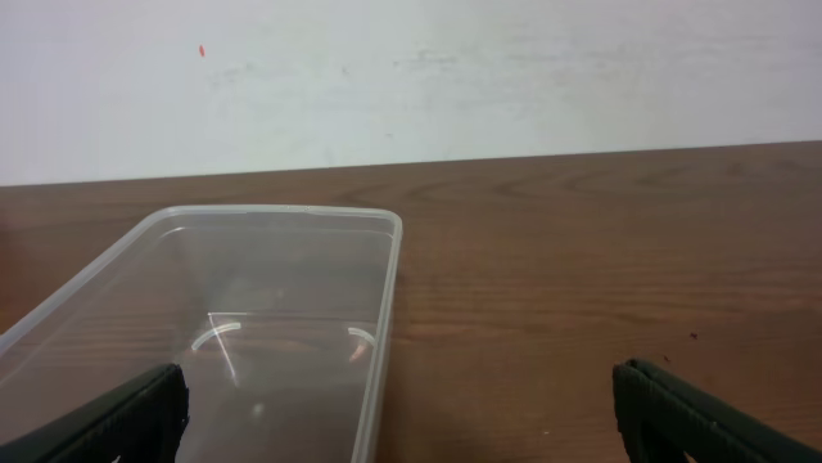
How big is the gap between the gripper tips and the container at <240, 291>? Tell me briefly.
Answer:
Close to 29.4cm.
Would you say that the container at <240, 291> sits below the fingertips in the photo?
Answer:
No.
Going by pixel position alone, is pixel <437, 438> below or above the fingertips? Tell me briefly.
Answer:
In the 2D image, pixel <437, 438> is below the fingertips.
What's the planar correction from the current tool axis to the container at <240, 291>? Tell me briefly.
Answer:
Move the gripper 14.6cm left and 12.6cm down.
